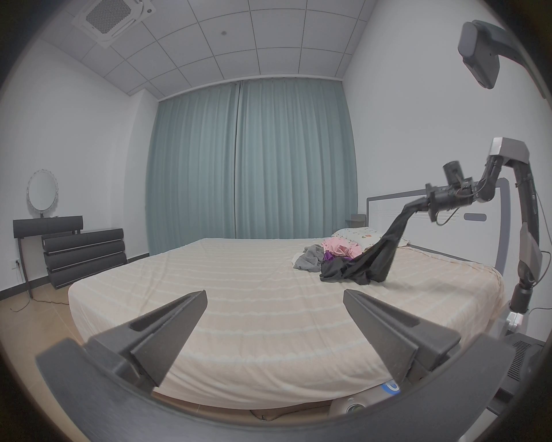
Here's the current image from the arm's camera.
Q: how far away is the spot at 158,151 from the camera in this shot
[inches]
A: 77.6 in
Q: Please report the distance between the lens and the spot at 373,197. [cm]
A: 147.4 cm
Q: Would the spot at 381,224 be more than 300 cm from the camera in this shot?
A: No
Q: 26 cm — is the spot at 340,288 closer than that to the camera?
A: No
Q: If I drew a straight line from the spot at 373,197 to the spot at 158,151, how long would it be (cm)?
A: 324.4 cm
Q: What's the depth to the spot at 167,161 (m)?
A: 1.976 m
